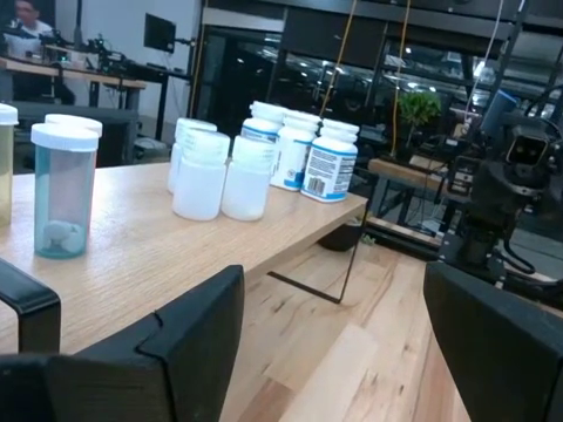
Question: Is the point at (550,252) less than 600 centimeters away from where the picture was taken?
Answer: yes

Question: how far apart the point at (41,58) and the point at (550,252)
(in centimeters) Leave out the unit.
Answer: 525.0

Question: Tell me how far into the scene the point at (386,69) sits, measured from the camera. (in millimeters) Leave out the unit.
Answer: 4048

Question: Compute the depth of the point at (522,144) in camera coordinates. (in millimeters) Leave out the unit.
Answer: 525

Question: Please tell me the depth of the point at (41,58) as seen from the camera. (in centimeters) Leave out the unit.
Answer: 271.0

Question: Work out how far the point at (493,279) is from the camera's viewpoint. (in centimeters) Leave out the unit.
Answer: 66.8

